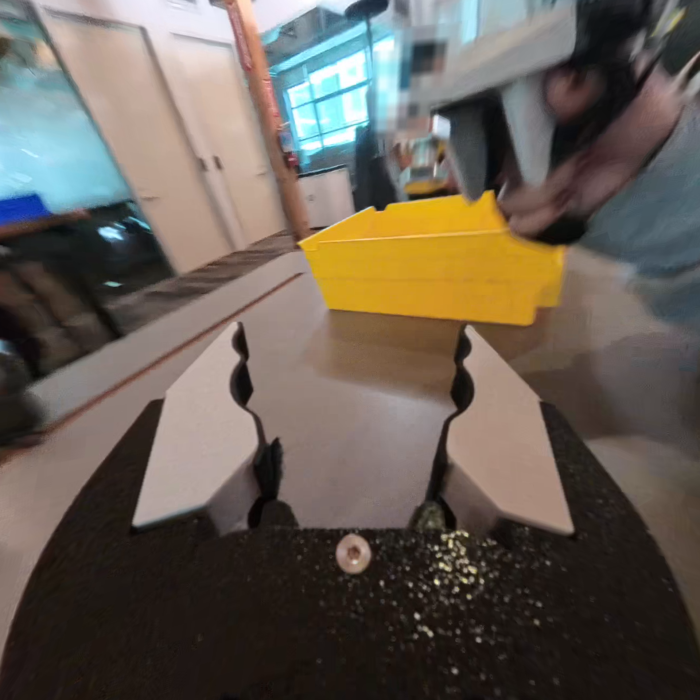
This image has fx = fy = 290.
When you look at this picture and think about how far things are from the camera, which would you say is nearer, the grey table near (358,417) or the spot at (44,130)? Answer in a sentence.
Depth-wise, of the grey table near (358,417) and the spot at (44,130), the nearer is the grey table near (358,417).
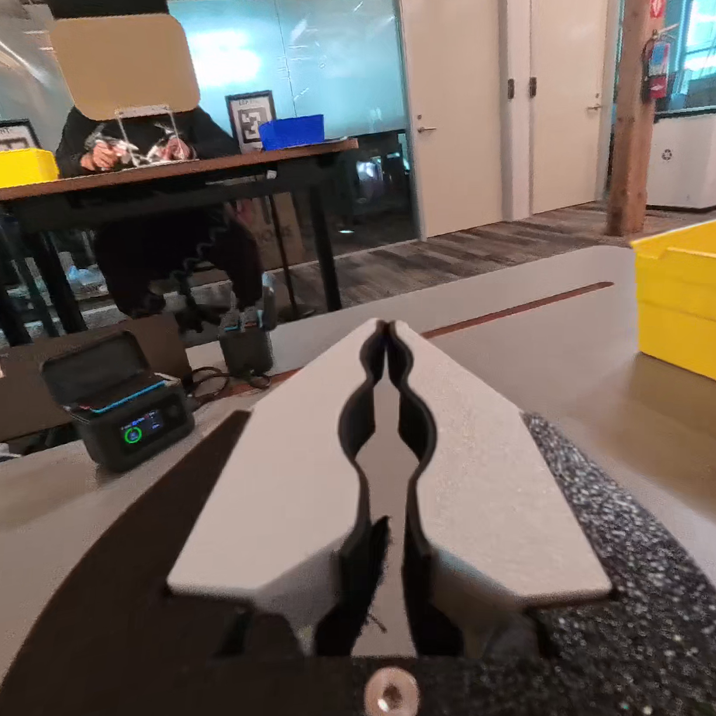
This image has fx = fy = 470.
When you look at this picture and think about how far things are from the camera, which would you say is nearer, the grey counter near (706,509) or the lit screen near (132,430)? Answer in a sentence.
Depth-wise, of the grey counter near (706,509) and the lit screen near (132,430), the nearer is the grey counter.
